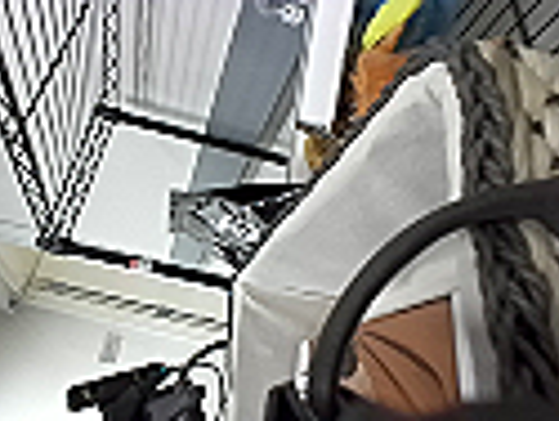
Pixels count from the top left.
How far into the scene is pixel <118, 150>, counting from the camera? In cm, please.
It's 100.6 cm away.
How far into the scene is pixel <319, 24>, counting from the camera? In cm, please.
It's 41.2 cm away.
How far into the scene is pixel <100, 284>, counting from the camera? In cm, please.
It's 262.1 cm away.
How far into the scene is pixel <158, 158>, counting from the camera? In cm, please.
It's 102.2 cm away.
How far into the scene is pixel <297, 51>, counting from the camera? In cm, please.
It's 63.8 cm away.
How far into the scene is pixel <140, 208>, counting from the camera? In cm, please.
It's 124.9 cm away.
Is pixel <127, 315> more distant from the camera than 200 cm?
yes
